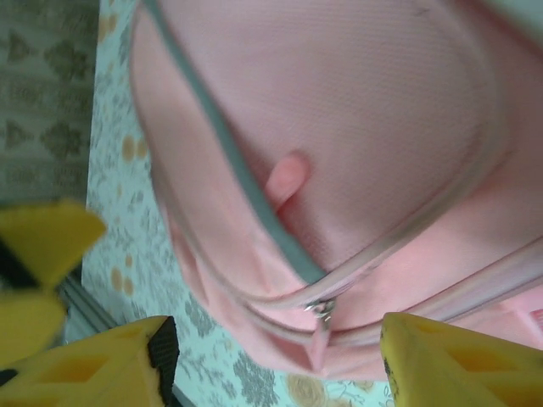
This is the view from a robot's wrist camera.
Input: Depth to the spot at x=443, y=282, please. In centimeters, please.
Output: about 12 cm
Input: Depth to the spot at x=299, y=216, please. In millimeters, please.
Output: about 136 mm
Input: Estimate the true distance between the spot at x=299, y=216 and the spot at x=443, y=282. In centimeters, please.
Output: about 6 cm
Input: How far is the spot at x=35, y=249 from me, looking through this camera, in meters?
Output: about 0.20 m
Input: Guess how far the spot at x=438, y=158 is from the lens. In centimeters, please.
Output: about 10 cm
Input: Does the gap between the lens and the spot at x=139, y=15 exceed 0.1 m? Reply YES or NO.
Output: YES
